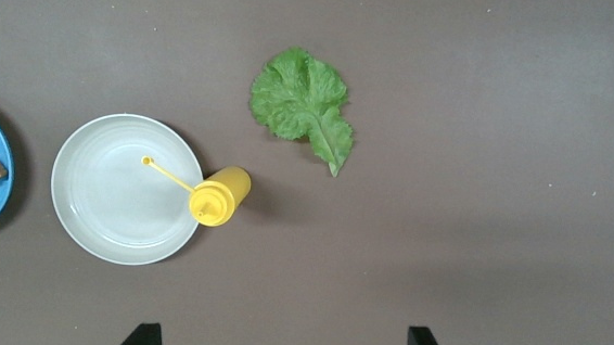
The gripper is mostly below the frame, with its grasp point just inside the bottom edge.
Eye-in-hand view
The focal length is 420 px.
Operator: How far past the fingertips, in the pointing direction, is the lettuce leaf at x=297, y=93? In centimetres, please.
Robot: 39.4
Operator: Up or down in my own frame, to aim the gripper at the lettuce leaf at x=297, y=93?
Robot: up
